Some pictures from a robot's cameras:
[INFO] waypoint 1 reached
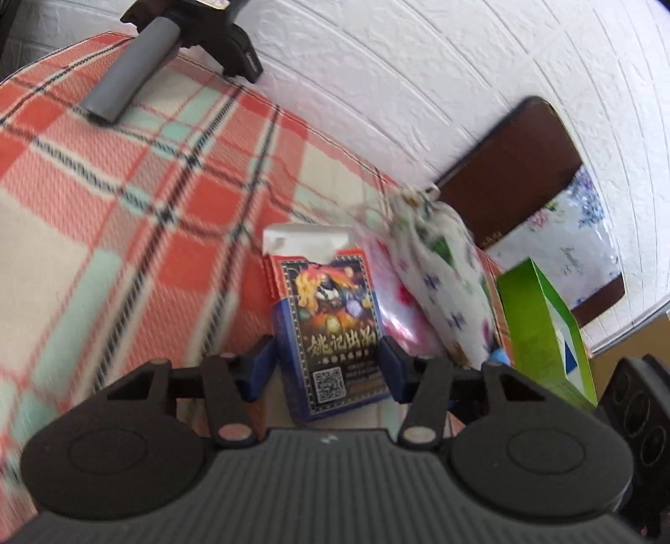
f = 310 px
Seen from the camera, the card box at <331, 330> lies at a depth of 14cm.
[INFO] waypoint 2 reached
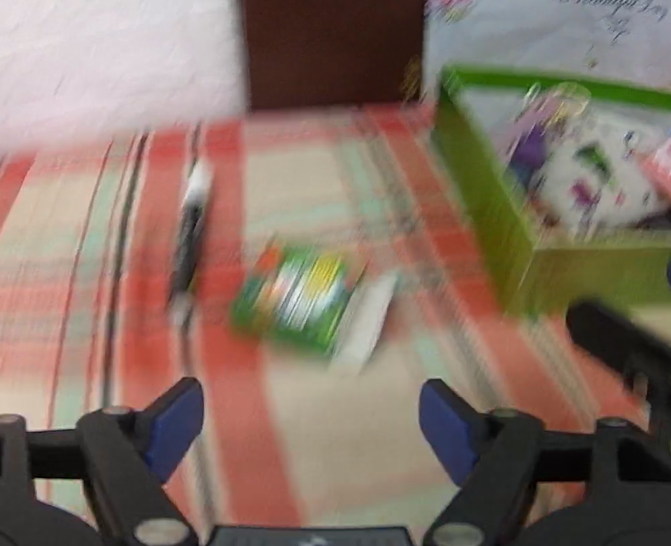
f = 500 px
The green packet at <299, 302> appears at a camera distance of 26cm.
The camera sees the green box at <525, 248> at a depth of 25cm.
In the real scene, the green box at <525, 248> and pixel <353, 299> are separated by 10cm, point to point.
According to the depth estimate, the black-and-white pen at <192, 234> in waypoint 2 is 31cm from the camera.
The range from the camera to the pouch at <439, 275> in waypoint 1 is 19cm.
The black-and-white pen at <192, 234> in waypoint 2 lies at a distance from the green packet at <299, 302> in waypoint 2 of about 10cm.
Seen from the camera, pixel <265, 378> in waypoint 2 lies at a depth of 25cm.
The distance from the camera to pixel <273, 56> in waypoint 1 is 29cm.
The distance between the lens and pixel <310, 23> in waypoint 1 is 26cm.
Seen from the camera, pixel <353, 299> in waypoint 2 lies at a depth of 28cm.
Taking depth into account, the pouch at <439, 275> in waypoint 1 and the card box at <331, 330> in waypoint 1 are 8cm apart.
